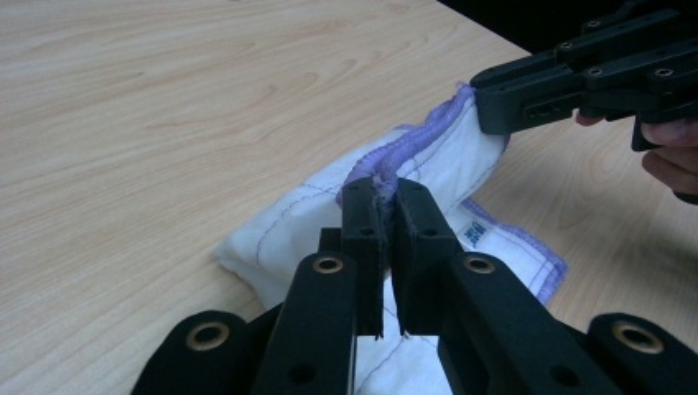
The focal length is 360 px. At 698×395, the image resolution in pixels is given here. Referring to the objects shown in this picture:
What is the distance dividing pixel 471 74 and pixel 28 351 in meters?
0.382

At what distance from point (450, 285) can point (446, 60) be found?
353 millimetres

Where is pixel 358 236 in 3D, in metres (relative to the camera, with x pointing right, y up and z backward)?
(0.002, -0.008, -0.077)

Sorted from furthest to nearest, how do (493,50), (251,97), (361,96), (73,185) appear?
(493,50) > (361,96) > (251,97) > (73,185)

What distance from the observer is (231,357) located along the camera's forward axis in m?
0.053

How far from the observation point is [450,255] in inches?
2.92

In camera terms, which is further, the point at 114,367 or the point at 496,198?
the point at 496,198

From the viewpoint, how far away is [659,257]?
24.5cm

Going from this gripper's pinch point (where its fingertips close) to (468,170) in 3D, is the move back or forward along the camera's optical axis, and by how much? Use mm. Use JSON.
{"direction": "forward", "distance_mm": 55}

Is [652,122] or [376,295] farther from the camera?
[652,122]

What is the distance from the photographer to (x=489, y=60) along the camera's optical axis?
0.392m

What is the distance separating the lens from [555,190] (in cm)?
27.0

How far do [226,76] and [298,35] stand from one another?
101mm

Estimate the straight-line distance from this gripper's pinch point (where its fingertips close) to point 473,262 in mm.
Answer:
45

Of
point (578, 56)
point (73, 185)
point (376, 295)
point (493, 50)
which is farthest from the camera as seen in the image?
point (493, 50)

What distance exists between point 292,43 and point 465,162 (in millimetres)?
233

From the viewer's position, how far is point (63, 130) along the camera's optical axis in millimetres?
212

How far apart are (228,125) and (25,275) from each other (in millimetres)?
134

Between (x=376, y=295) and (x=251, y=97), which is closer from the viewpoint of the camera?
(x=376, y=295)

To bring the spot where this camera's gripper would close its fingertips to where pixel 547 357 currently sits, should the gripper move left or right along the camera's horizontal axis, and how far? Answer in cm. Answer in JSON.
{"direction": "right", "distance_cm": 1.8}

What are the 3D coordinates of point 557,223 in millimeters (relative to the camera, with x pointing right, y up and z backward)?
(144, -17, -247)

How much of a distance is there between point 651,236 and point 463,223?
6.15 inches

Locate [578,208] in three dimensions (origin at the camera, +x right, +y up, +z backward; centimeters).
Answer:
(16.9, -0.8, -26.1)

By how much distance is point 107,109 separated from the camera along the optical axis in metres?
0.231

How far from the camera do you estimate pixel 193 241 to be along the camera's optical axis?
0.183 m

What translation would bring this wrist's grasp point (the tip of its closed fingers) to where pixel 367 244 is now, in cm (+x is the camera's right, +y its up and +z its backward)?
(-0.6, -0.3, 3.7)

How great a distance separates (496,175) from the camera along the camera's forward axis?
10.51 inches
